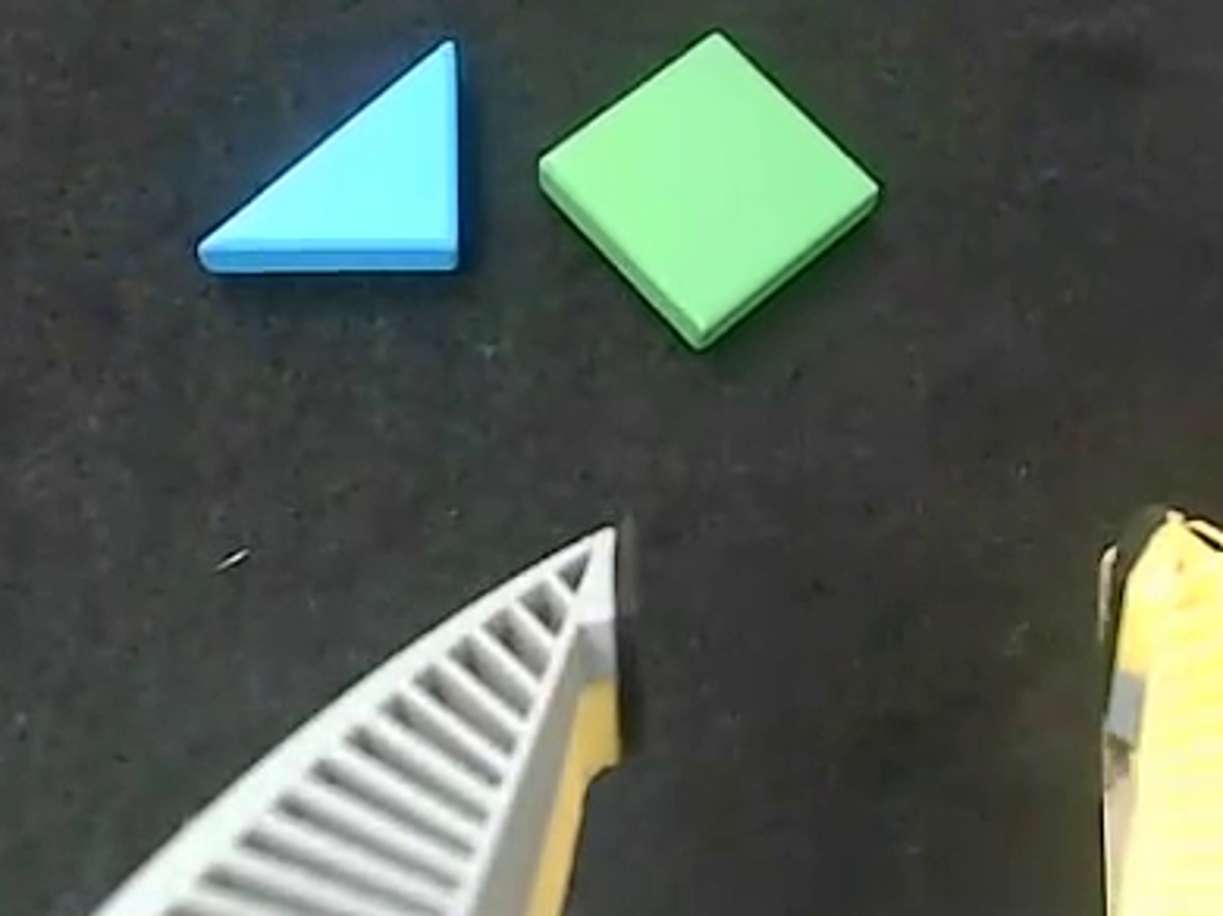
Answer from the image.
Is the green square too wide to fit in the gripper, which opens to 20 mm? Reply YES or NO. YES.
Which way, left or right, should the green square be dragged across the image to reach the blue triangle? left
